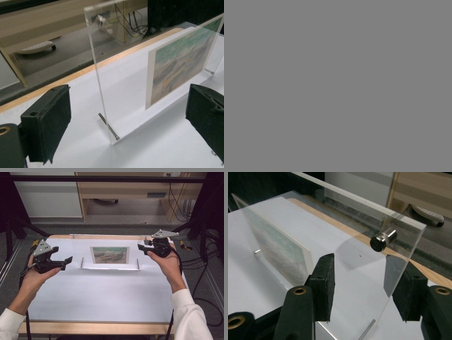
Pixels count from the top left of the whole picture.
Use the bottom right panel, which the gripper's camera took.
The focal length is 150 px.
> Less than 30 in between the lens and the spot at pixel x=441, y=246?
No.
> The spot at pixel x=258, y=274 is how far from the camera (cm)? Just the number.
34.1
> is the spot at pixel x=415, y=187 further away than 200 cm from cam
No.
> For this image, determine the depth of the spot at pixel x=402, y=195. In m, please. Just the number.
1.265
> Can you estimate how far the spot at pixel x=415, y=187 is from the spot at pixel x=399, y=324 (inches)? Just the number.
47.8
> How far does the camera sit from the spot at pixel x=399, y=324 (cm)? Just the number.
26.4
